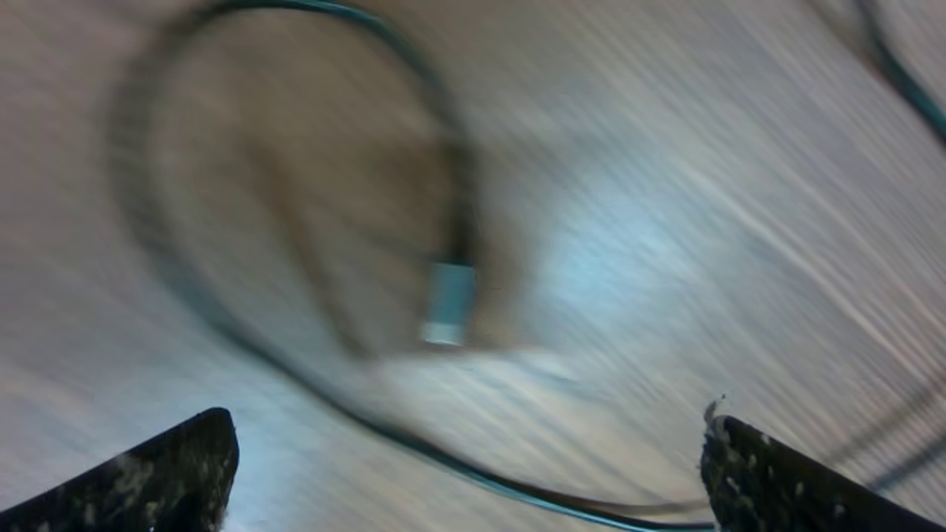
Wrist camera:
Q: Where along the depth axis is the connector, counting from the camera?
A: 0.164 metres
Q: How long is the connector from one end to the other?
A: 0.029 metres
Q: will need to grip the connector, how wide is it
A: 0.014 metres
